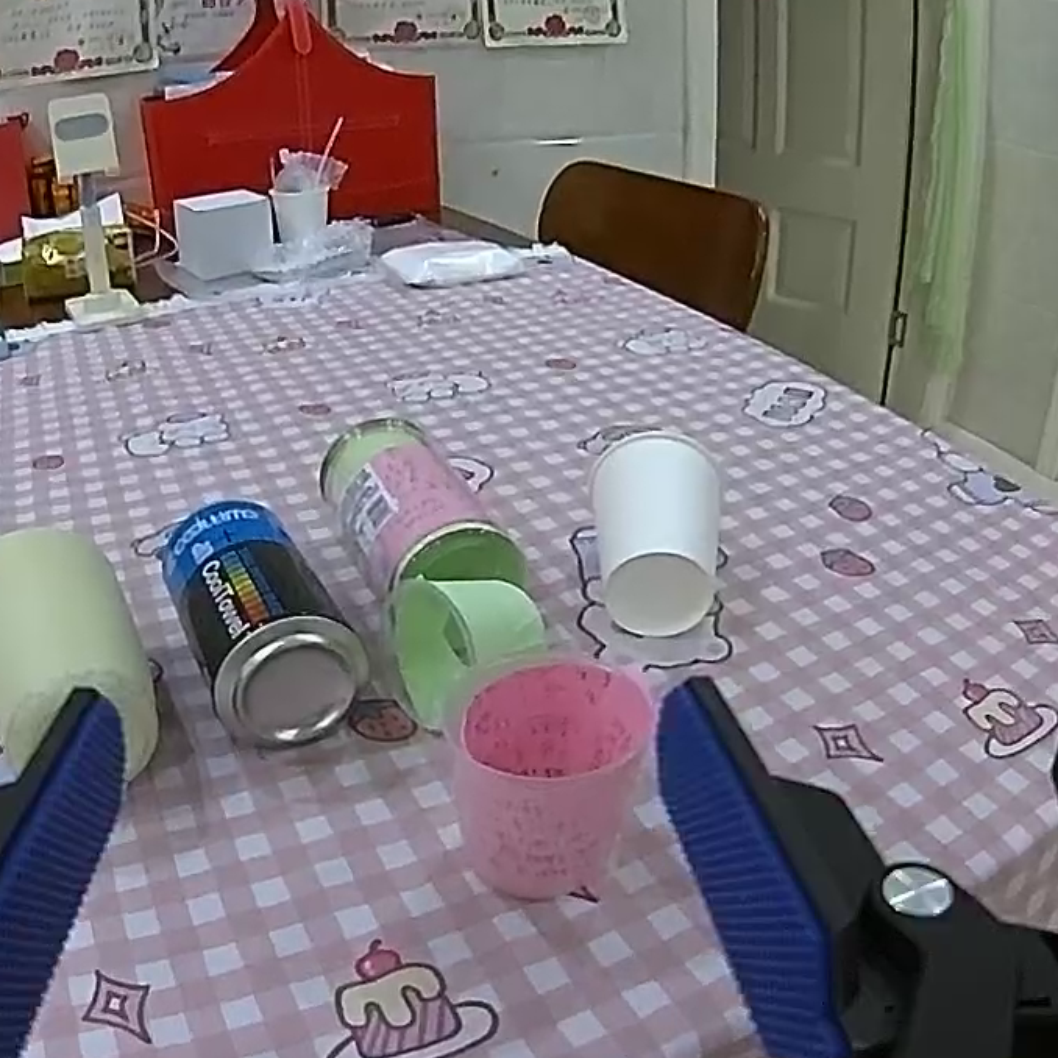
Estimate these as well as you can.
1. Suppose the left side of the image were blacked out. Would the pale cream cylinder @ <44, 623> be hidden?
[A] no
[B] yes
B
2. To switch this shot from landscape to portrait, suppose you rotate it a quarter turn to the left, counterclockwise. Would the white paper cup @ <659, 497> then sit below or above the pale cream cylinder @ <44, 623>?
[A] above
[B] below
A
